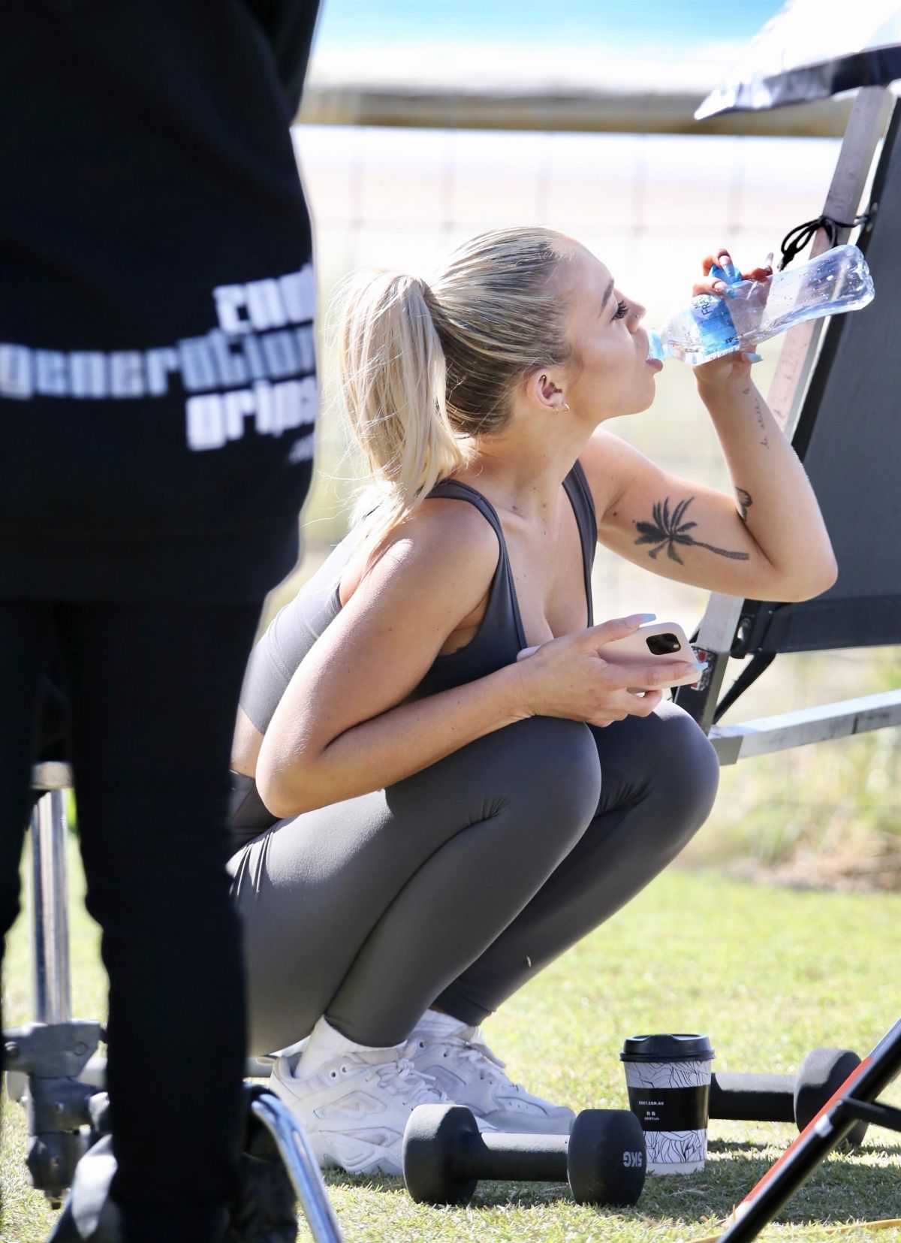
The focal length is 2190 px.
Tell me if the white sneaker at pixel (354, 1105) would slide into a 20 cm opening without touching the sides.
Yes

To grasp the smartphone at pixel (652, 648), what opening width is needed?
6 cm

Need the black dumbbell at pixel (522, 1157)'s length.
22 cm

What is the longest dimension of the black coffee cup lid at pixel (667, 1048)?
8 cm

